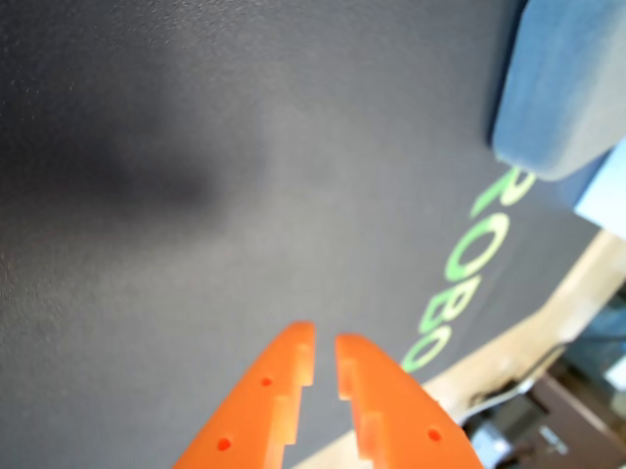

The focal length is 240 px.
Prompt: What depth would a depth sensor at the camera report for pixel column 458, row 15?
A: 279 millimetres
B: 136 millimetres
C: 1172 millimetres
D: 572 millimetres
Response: B

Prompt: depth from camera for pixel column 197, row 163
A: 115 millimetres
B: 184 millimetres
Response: A

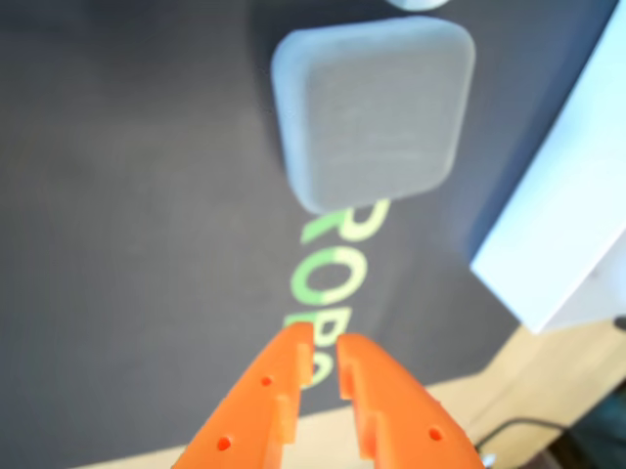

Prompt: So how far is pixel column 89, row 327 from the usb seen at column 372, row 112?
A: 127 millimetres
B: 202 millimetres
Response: B

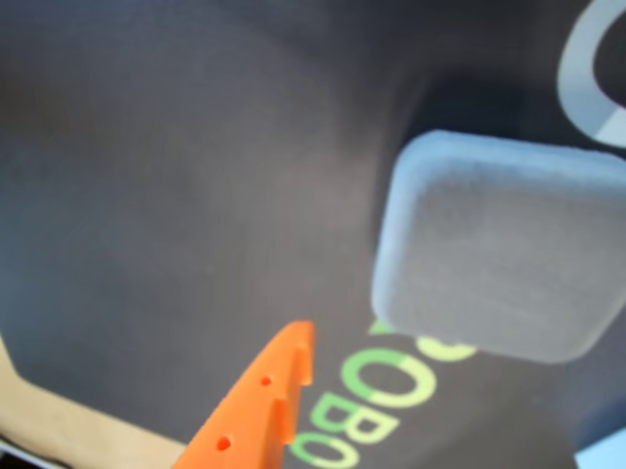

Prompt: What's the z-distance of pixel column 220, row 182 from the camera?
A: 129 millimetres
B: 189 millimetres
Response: A

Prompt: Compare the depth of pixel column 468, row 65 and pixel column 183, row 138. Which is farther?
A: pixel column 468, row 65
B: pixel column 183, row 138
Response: B

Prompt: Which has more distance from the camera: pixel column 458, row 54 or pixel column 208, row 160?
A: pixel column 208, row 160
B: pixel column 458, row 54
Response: A

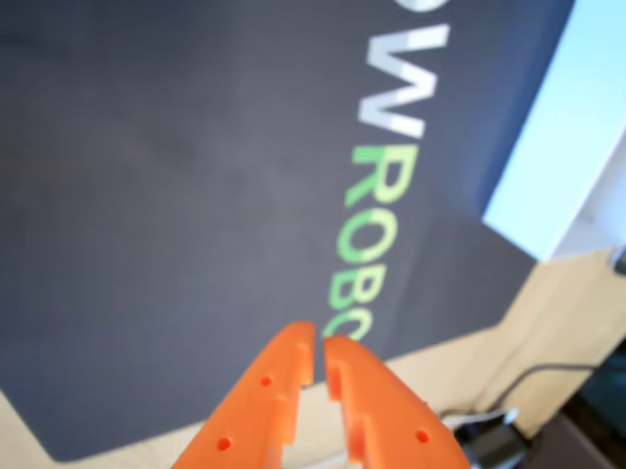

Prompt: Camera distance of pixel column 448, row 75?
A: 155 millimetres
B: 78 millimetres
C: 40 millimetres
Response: A

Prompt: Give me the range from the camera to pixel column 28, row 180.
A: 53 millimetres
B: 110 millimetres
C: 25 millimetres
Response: B

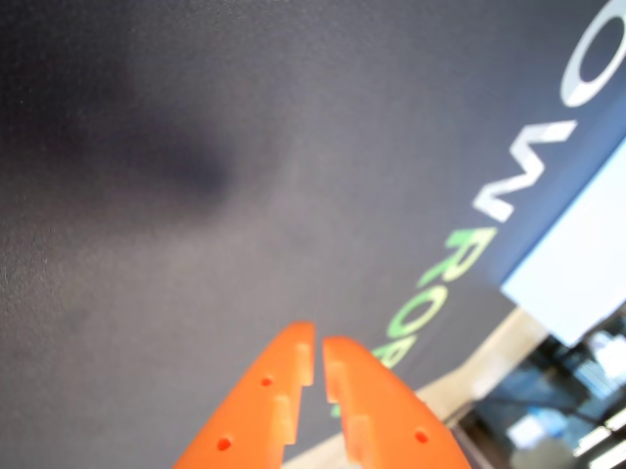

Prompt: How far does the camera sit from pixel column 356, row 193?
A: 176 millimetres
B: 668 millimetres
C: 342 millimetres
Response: A

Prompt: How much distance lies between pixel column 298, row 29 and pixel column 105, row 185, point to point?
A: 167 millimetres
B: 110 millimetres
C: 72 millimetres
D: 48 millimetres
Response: B

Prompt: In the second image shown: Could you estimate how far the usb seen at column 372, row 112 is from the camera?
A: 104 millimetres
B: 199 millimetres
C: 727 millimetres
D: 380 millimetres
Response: A

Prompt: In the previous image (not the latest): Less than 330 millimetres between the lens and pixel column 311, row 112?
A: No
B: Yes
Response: B

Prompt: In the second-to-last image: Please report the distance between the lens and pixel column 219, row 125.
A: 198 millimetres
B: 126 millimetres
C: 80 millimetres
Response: B

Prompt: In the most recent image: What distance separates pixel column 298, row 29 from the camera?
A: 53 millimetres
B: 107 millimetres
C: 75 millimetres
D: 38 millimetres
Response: B

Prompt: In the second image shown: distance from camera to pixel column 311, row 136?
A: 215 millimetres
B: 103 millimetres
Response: B

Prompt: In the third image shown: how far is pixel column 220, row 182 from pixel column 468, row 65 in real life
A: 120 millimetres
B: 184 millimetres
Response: A

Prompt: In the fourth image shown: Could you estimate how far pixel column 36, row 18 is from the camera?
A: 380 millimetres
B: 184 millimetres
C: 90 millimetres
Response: C

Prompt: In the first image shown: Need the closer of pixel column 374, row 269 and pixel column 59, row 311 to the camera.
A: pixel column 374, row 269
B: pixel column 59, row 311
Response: B

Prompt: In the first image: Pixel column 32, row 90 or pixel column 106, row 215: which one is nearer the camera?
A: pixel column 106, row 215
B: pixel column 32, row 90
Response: B

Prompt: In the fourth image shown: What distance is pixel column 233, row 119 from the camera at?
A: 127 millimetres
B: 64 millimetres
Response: A

